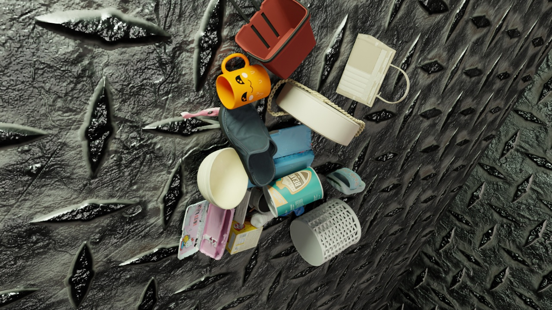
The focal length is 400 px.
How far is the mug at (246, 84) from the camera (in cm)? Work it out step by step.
Edges: (235, 52), (235, 108)
Actual size ≈ 12.4 cm
Size in pixels = 108 − 52 = 56 px
Distance from the camera = focal length × actual size ÷ size in pixels = 400 × 12.4 ÷ 56 = 88.6 cm
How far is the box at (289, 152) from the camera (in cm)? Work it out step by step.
Edges: (306, 126), (273, 179)
Actual size ≈ 17.4 cm
Size in pixels = √((306 − 273)² + (179 − 126)²) = 62 px
Distance from the camera = focal length × actual size ÷ size in pixels = 400 × 17.4 ÷ 62 = 112.3 cm
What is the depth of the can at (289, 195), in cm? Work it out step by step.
Edges: (266, 202), (320, 180)
Actual size ≈ 16.4 cm
Size in pixels = √((320 − 266)² + (202 − 180)²) = 58 px
Distance from the camera = focal length × actual size ÷ size in pixels = 400 × 16.4 ÷ 58 = 113.1 cm
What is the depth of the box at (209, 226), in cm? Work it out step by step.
Edges: (204, 200), (192, 254)
Actual size ≈ 15.4 cm
Size in pixels = √((204 − 192)² + (254 − 200)²) = 55 px
Distance from the camera = focal length × actual size ÷ size in pixels = 400 × 15.4 ÷ 55 = 112.0 cm
